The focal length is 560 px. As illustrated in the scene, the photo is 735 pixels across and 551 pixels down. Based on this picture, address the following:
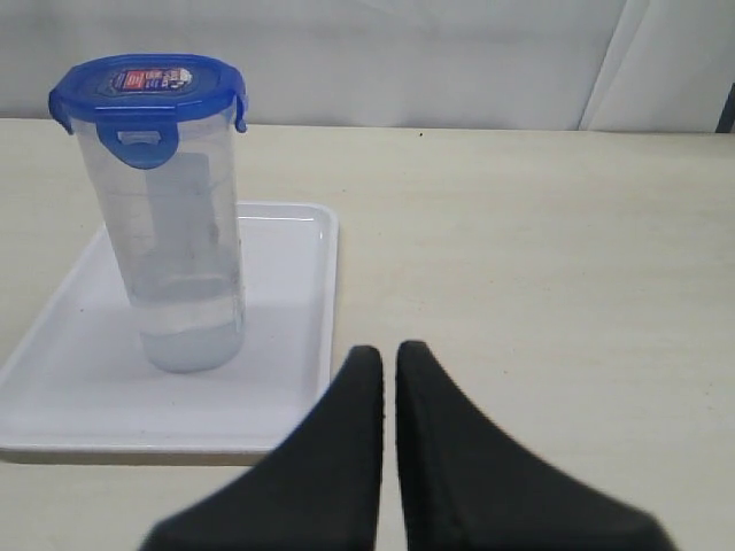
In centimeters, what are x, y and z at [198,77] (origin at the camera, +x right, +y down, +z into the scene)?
(-8.5, -8.9, 28.6)

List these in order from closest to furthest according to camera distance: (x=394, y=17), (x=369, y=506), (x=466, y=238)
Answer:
(x=369, y=506), (x=466, y=238), (x=394, y=17)

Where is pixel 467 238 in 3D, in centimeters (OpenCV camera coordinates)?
(9.3, -1.5, 52.2)

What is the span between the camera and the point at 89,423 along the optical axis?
13.09 inches

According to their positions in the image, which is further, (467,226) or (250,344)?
(467,226)

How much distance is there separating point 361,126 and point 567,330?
1.347ft

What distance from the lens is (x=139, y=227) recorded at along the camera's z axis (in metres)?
0.300

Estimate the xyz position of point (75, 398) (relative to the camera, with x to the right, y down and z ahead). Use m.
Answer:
(-0.177, 0.088, 0.346)

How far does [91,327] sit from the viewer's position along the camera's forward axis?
1.310 feet

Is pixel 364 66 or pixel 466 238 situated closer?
pixel 466 238

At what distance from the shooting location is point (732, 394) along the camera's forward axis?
378 mm

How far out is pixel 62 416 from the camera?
33.5 centimetres

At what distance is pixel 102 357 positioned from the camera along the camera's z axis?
1.234 ft

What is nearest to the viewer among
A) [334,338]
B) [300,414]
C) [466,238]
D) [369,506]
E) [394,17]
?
[369,506]

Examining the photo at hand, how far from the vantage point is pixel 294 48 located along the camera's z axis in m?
0.668

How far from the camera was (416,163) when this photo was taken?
25.56 inches

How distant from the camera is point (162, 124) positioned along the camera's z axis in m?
0.262

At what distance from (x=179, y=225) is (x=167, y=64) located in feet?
0.275

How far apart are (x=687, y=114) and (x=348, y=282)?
0.540 meters

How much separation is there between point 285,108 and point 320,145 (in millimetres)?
79

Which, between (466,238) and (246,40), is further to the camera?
(246,40)

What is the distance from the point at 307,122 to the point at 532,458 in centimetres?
68.6

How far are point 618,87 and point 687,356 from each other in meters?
0.415
